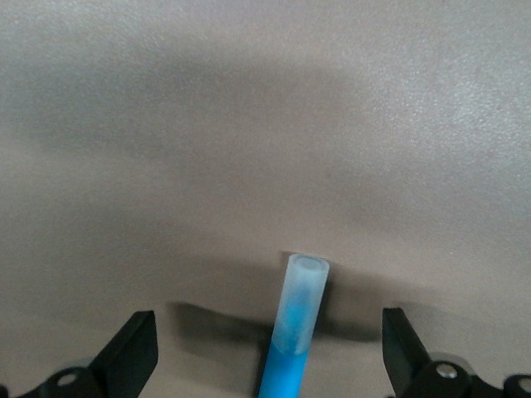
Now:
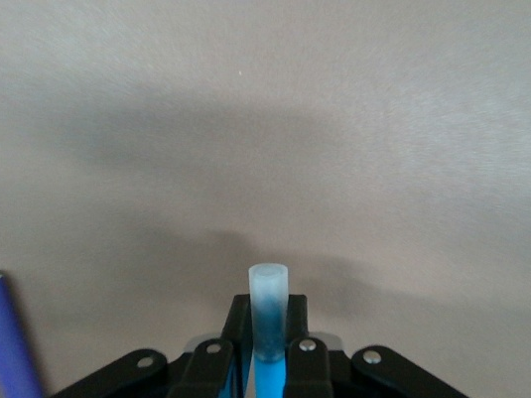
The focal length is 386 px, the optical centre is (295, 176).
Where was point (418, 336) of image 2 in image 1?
[464, 343]
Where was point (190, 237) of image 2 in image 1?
[160, 210]
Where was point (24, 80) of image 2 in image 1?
out of view
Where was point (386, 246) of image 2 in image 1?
[429, 225]
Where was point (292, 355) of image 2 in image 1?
on the gripper
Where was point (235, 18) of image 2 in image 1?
out of view
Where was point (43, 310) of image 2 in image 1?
out of view
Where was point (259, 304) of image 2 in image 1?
moved
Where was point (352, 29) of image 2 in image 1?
out of view
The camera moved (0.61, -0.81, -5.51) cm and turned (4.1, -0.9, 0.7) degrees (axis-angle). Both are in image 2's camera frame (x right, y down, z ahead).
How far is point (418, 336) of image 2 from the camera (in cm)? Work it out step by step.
Match in image 1: (464, 343)
Lens distortion: small
Without the rotation = (464, 343) rotated by (-4.1, 0.9, -0.7) degrees = (480, 376)
Parallax in x = 480 − 418 = 62 px
Pixels from centre = 480 − 295 = 185 px
Depth = (focal length × move right − pixels from centre × move ahead) ÷ parallax = (386 × 0.61 − 185 × (-5.51)) ÷ 62 = (235.46 − (-1019.35)) ÷ 62 = 1254.81 ÷ 62 = 20.2 cm
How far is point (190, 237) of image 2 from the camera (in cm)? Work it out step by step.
Match in image 1: (160, 210)
Lens distortion: small
Without the rotation = (160, 210) rotated by (-4.1, 0.9, -0.7) degrees = (166, 239)
Parallax in x = 166 − 190 = -24 px
Pixels from centre = 166 − 295 = -129 px
Depth = (focal length × move right − pixels from centre × move ahead) ÷ parallax = (386 × 0.61 − (-129) × (-5.51)) ÷ (-24) = (235.46 − 710.79) ÷ (-24) = -475.33 ÷ (-24) = 19.8 cm
